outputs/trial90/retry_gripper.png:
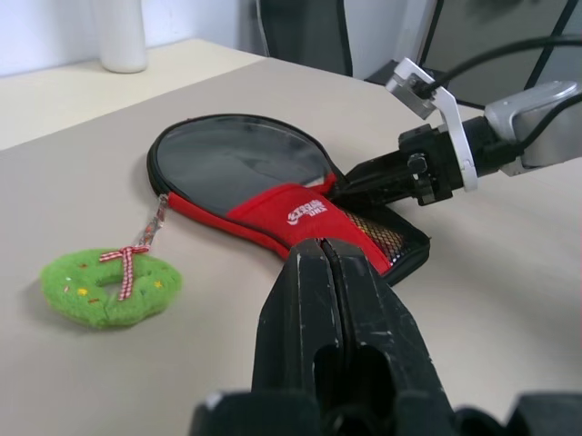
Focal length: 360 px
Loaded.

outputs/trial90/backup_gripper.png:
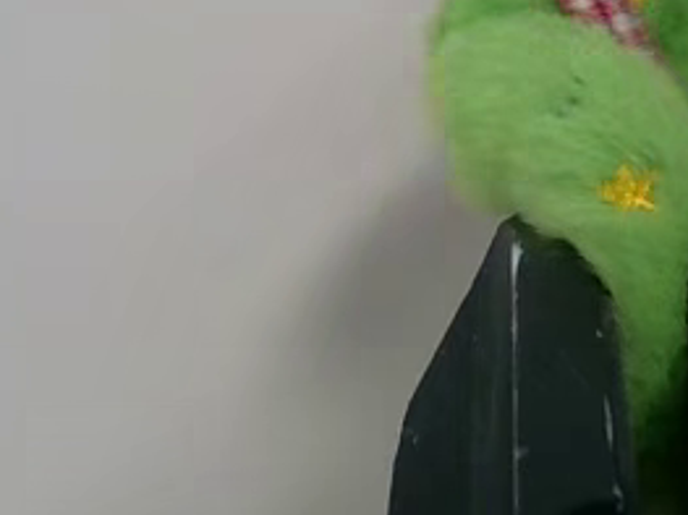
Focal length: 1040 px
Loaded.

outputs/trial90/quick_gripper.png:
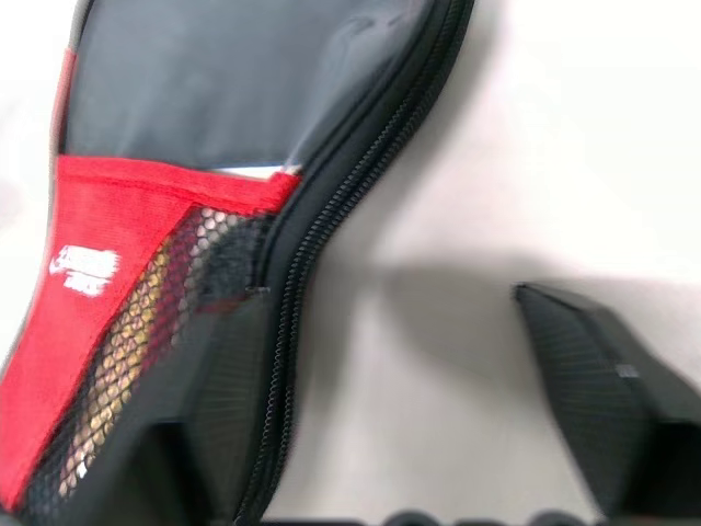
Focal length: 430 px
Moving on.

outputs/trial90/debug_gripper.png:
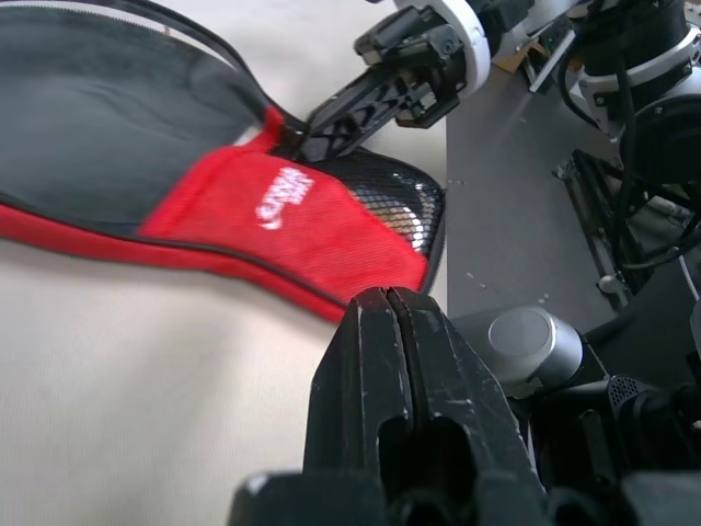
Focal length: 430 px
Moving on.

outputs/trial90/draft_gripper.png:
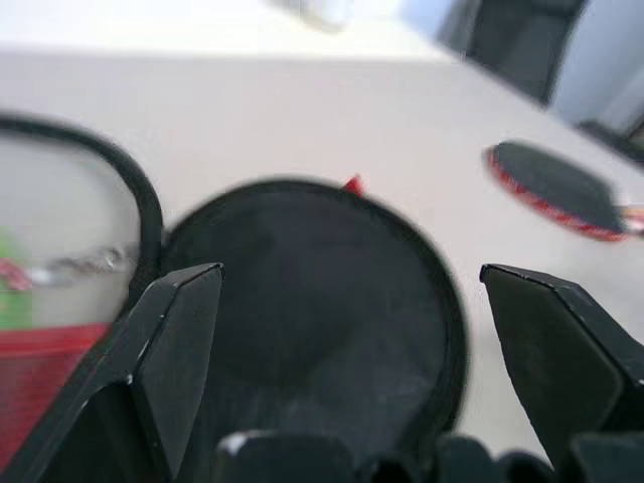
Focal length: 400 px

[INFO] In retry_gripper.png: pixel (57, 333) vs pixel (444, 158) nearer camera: pixel (57, 333)
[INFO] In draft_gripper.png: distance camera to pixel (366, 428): 17.9 cm
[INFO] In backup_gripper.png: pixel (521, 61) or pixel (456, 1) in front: pixel (521, 61)
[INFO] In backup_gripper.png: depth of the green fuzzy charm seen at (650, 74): 9.1 cm
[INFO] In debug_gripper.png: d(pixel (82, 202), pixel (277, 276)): 9.5 cm
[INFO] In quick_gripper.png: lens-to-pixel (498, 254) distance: 11.3 cm
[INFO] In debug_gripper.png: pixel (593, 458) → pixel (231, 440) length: 27.6 cm
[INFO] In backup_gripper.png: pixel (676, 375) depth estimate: 7.5 cm
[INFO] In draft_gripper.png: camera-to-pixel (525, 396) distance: 8.3 cm
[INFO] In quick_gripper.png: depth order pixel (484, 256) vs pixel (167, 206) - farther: pixel (167, 206)
